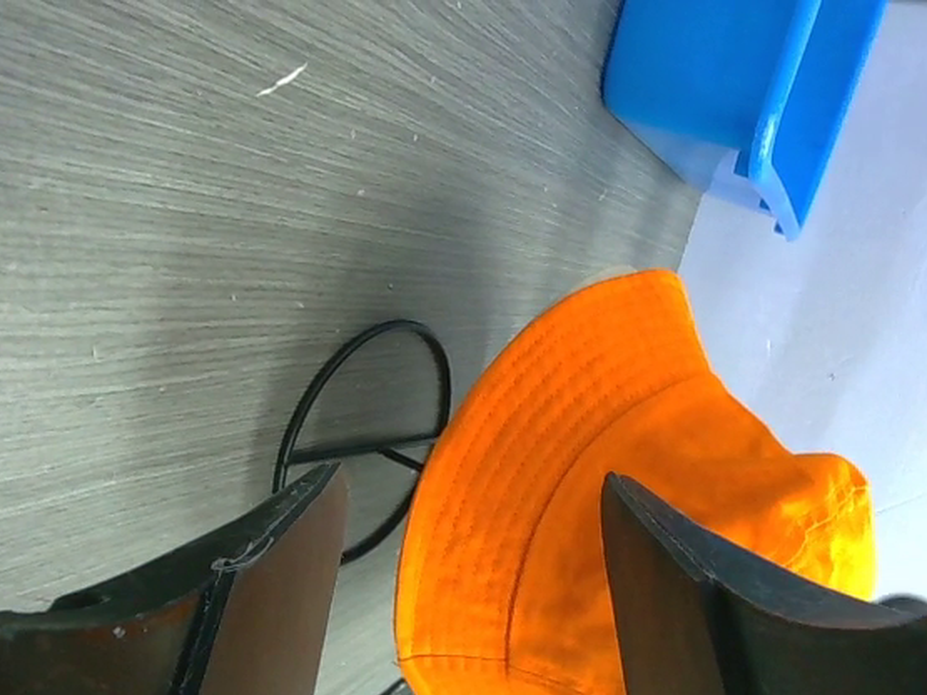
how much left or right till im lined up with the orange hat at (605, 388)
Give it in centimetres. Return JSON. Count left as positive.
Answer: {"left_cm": -5.2}
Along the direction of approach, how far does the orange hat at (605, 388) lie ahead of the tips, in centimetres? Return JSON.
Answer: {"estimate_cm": 9.0}
